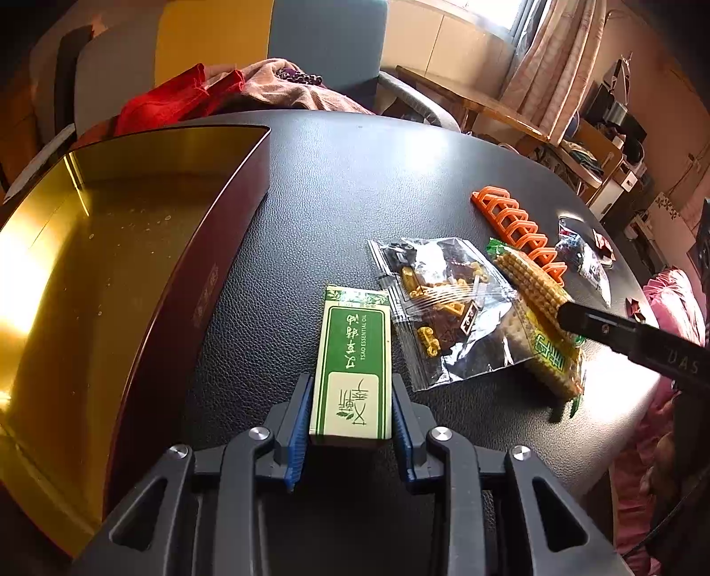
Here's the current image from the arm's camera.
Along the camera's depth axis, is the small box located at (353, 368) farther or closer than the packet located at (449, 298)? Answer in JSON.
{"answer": "closer"}

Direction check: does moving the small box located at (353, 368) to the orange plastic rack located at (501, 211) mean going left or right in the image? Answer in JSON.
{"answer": "right"}

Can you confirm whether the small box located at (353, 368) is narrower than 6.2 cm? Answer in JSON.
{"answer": true}

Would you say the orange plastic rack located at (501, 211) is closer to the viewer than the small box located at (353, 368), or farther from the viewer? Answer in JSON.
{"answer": "farther"}

